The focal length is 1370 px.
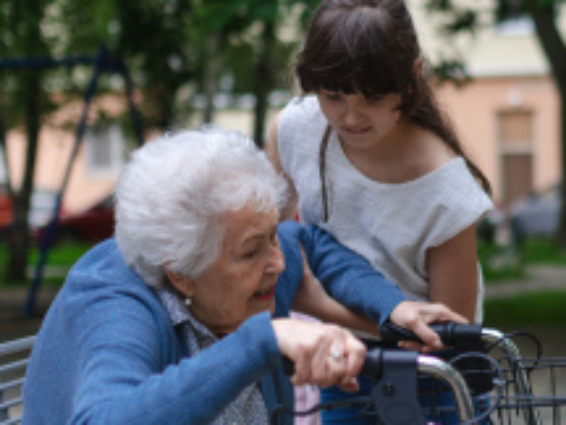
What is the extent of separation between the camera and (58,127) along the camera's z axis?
68.1 feet

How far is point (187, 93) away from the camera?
21212mm

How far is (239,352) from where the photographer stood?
80.6 inches

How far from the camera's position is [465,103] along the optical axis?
32.2 meters

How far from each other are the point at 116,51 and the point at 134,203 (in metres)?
12.1

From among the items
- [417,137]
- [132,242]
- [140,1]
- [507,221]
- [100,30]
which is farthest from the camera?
[507,221]

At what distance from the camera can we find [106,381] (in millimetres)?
2109

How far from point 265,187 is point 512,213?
82.8ft

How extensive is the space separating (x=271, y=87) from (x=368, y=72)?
54.8ft

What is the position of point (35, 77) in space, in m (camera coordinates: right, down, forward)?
(-3.02, -1.66, 17.34)

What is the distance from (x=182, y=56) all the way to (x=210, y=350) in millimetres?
12533

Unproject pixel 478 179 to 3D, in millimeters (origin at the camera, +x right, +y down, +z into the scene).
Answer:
(419, -70, 2933)

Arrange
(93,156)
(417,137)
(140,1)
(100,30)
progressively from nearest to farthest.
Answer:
(417,137)
(140,1)
(100,30)
(93,156)

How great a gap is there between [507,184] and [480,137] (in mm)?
1342

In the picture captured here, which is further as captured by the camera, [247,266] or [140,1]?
[140,1]

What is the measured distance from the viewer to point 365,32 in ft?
8.60

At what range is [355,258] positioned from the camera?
2.87 meters

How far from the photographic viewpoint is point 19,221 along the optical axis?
18.2 metres

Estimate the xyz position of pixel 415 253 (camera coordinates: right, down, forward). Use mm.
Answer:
(284, 87, 2938)

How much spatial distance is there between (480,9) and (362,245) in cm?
1394

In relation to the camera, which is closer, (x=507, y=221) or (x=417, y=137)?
(x=417, y=137)

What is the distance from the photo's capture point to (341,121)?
274 centimetres

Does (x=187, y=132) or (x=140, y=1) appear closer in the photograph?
(x=187, y=132)
